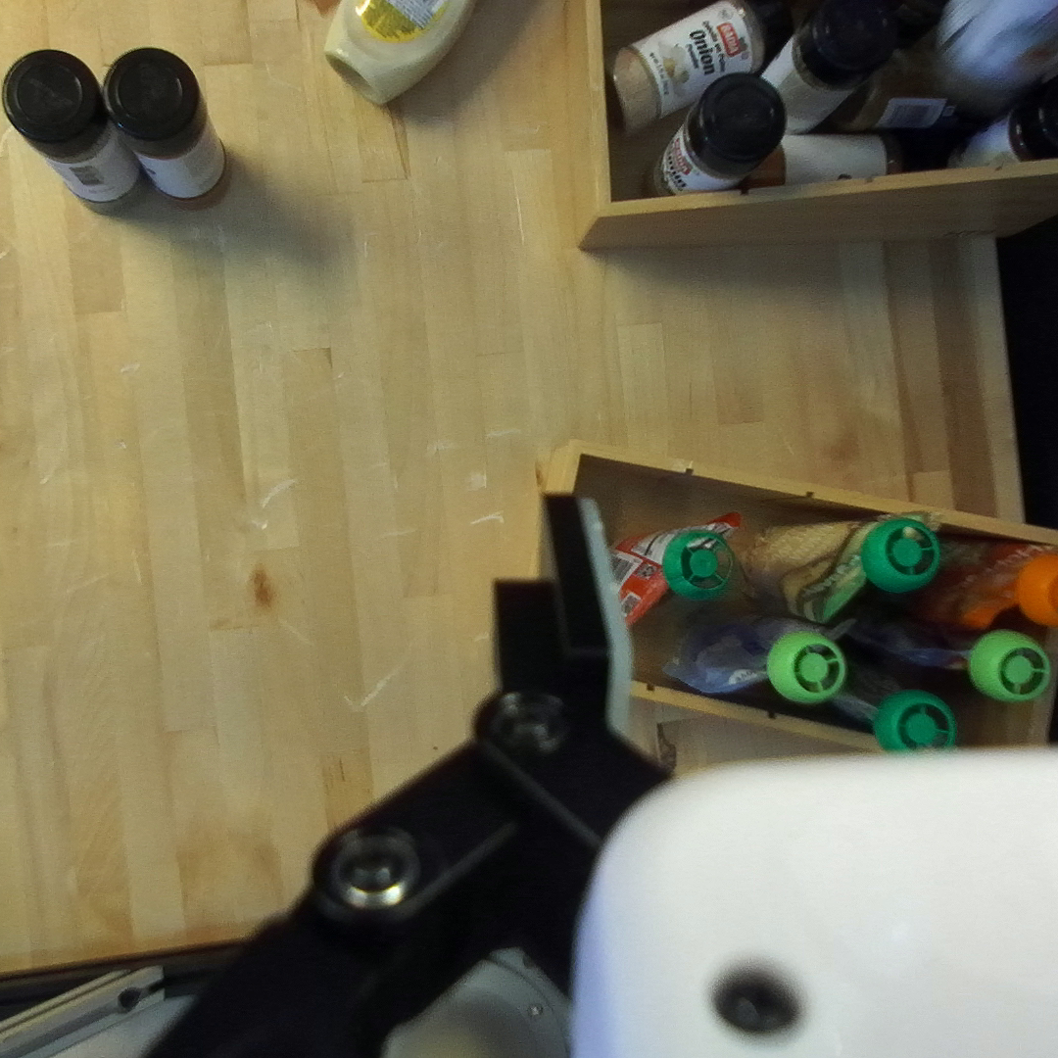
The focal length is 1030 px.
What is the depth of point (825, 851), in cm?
8.2
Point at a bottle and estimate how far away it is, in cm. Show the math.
Location: (150, 86)
Opposite edges: (124, 141), (206, 109)
Size in pixels = √((206 − 124)² + (141 − 109)²) = 88 px
Real size ≈ 4.2 cm
Depth = focal length × real size / size in pixels = 1030 × 4.2 / 88 = 49.2 cm
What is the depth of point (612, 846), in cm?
9.0
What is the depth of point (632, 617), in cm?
60.0
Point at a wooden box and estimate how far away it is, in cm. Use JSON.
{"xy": [940, 204], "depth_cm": 55.6}
